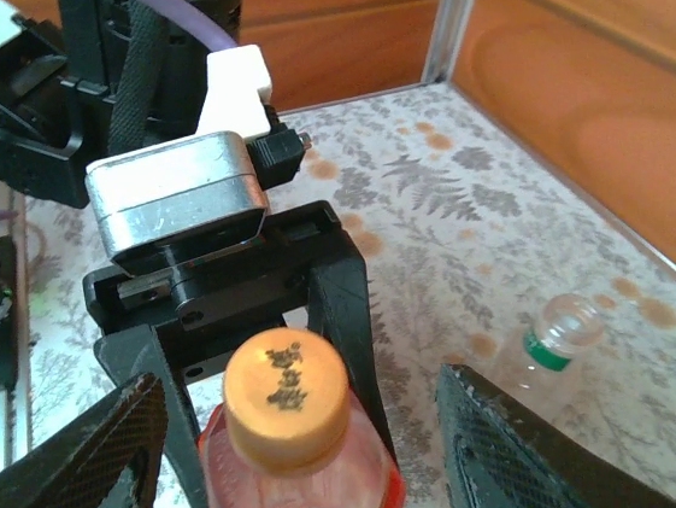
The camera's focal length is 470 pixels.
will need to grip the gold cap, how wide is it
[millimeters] 28mm
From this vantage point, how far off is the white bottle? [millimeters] 346mm
